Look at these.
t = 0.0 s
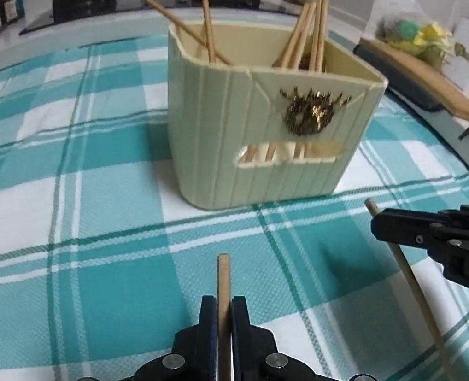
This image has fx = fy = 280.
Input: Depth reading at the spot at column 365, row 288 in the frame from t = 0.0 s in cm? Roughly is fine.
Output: roughly 20 cm
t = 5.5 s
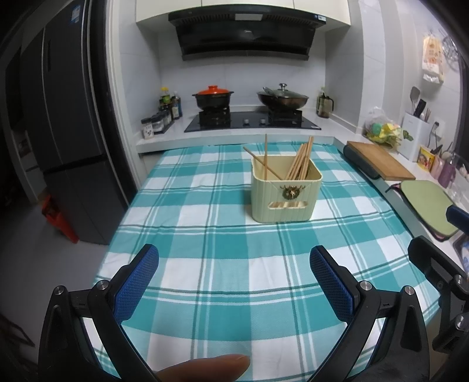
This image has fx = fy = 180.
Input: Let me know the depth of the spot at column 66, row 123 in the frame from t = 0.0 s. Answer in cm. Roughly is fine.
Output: roughly 30 cm
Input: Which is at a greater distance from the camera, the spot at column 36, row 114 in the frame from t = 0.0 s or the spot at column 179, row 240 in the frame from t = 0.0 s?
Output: the spot at column 36, row 114 in the frame from t = 0.0 s
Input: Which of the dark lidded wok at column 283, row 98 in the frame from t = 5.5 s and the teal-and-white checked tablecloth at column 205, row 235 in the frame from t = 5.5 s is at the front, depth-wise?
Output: the teal-and-white checked tablecloth
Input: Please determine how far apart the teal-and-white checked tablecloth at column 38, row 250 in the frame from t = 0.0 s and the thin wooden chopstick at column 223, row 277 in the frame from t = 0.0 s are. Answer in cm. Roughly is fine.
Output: roughly 16 cm
